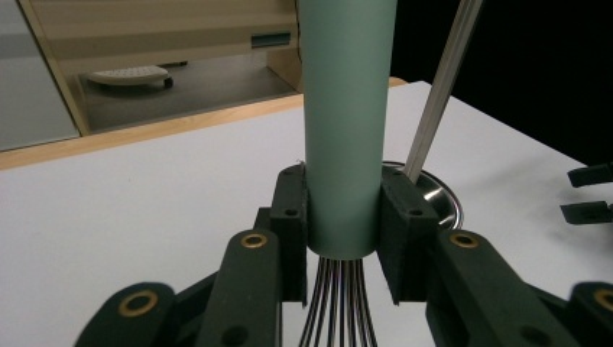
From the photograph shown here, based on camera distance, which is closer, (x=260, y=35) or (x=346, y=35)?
(x=346, y=35)

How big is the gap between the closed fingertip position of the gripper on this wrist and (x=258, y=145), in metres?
0.351

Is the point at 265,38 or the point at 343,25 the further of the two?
the point at 265,38

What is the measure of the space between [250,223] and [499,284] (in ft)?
0.993

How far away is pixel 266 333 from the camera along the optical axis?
47mm

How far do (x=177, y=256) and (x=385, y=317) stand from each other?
0.201 m

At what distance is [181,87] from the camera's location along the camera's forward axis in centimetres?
184.5

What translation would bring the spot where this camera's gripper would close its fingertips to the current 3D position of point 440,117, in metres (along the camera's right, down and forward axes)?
(0.126, -0.064, 0.205)

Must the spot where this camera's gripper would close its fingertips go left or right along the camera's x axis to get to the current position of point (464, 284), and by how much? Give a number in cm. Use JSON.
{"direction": "right", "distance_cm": 1.9}

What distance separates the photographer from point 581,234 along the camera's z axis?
367 millimetres

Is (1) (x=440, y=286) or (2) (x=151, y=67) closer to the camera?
(1) (x=440, y=286)

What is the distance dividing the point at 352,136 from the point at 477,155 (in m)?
0.469

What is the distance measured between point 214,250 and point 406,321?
190 millimetres

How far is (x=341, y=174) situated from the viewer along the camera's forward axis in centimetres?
8.4

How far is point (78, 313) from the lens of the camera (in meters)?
0.255

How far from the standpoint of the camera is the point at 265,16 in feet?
4.732

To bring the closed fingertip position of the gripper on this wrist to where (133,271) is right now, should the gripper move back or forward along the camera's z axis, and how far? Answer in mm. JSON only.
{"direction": "forward", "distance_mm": 173}

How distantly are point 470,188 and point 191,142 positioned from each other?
1.274 feet

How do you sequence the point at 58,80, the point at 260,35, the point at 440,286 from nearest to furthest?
the point at 440,286 < the point at 58,80 < the point at 260,35

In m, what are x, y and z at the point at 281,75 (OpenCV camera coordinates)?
(-0.167, -0.639, 2.047)

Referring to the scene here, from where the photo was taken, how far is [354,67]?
7.5 cm

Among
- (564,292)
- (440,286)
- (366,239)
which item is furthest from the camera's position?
(564,292)

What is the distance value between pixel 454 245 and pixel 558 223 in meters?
0.418

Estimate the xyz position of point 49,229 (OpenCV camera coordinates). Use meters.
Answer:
(-0.260, 0.056, 0.315)

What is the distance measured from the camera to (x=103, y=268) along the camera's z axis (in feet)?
0.942

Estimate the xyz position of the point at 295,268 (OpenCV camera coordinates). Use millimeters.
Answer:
(-3, 24, 78)

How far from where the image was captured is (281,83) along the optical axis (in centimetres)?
200.0
